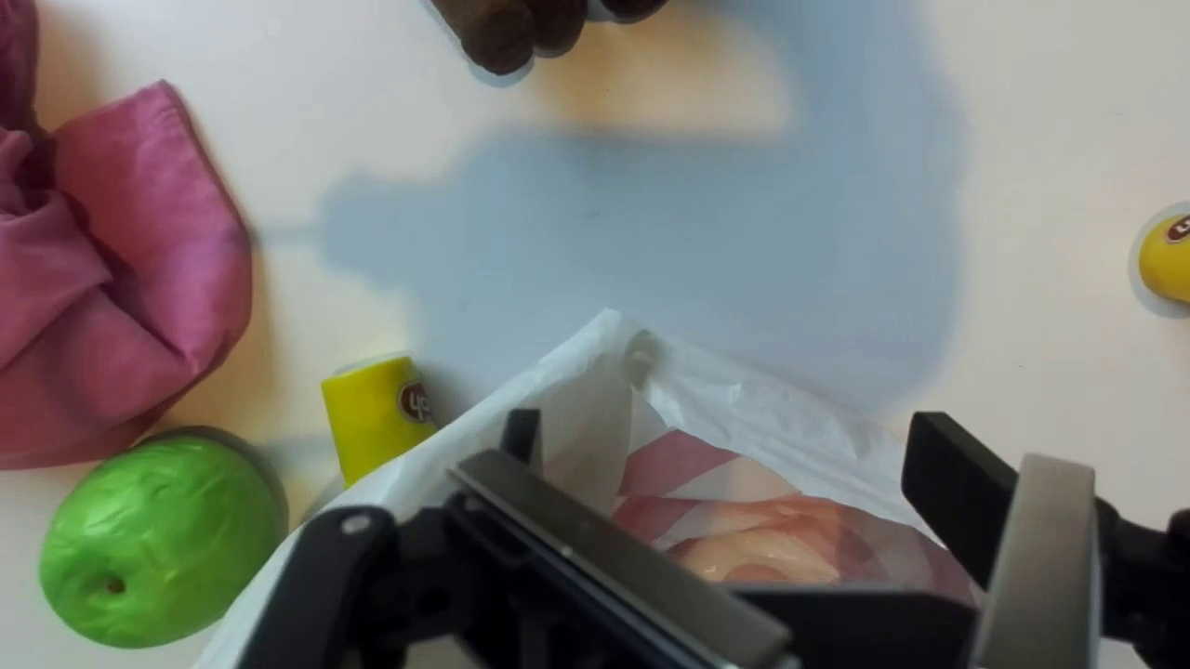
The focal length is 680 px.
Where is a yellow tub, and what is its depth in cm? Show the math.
Pixel: (368, 419)
Edge pixels: (331, 432), (429, 401)
Span in the image = sqrt((429 - 331)**2 + (432 - 401)**2) = 103 px
Physical span ~ 4.1 cm
Depth = focal length * physical span / span in the image = 680 * 4.1 / 103 = 27.1 cm
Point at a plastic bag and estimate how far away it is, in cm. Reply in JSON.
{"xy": [743, 400], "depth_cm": 26.6}
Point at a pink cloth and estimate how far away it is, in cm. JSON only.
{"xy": [120, 279], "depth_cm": 29.2}
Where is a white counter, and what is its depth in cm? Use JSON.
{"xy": [1051, 138], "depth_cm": 29.5}
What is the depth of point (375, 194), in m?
0.29
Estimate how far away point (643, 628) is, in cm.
7.7
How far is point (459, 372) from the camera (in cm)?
30.8
